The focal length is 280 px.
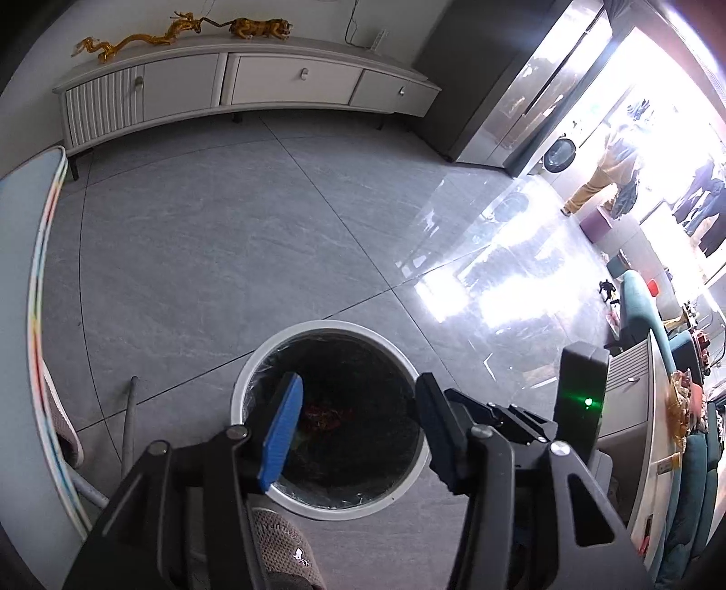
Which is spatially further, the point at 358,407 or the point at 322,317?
the point at 322,317

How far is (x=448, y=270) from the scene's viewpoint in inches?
36.50

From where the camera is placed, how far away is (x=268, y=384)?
35.9cm

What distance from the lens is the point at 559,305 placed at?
120.7cm

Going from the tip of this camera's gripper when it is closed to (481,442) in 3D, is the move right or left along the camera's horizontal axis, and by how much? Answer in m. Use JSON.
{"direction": "right", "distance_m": 0.038}

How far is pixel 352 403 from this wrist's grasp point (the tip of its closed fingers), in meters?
0.362

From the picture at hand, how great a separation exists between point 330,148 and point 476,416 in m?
1.150

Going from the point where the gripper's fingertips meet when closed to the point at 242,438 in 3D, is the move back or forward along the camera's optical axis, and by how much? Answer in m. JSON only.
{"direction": "back", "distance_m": 0.056}

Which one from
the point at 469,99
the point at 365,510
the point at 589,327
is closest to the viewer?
the point at 365,510

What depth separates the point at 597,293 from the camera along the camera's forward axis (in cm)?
169.3

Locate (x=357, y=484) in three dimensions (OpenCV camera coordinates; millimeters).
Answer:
(-2, 237, 315)

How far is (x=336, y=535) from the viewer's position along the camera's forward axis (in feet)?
1.361

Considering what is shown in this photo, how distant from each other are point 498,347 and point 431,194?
72.5 cm

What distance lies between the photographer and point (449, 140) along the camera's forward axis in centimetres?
135.6

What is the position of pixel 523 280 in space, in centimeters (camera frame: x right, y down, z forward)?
(76.5, -11.7, 113.3)

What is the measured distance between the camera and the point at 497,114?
1.140 meters

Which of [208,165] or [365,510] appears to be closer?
[365,510]

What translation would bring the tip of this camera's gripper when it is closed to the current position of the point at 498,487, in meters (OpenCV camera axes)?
(0.036, 0.012, -0.077)

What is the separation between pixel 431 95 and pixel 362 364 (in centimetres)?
158.0

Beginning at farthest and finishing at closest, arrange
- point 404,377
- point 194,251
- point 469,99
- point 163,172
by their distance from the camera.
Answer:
point 469,99
point 163,172
point 194,251
point 404,377

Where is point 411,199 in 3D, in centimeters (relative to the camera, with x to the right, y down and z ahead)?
(21.6, -43.8, 107.0)

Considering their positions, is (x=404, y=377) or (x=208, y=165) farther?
(x=208, y=165)

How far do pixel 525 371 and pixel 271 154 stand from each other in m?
1.221

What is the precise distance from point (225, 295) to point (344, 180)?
2.066ft

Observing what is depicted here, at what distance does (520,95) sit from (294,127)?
4.142 ft

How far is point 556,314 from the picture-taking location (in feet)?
3.731

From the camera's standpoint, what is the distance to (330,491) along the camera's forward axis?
301 millimetres
